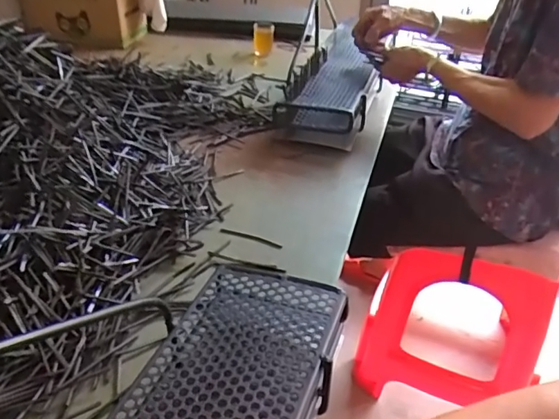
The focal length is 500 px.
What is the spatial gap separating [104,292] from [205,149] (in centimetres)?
42.1

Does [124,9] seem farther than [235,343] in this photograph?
Yes

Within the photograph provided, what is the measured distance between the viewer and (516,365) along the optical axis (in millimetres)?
1038

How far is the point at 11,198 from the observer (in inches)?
23.66

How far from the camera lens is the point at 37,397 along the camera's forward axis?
48.1 cm

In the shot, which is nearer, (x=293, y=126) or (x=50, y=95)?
(x=50, y=95)

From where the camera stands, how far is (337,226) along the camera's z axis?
747 millimetres

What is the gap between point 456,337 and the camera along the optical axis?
1363 millimetres

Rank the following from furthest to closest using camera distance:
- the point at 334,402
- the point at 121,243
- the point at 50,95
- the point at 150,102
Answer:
the point at 334,402 > the point at 150,102 > the point at 50,95 > the point at 121,243

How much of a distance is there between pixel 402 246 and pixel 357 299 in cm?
54.9

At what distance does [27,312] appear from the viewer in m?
0.530

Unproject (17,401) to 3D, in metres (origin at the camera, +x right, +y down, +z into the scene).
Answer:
(-0.249, 0.183, 0.478)

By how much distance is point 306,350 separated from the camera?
1.454 feet

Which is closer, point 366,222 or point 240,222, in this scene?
point 240,222

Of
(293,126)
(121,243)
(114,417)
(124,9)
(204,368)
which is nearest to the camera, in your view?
(114,417)

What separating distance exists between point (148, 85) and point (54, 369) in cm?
71.9

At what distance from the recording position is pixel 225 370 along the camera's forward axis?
1.412 ft

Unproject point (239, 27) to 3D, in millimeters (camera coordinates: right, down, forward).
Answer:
(-122, -548, 1512)

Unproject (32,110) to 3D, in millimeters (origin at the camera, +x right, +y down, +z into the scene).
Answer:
(-331, -132, 675)

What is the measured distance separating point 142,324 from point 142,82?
65.5 centimetres

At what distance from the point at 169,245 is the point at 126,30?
0.999 meters

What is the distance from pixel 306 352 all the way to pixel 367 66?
71.6cm

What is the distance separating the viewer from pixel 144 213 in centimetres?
70.3
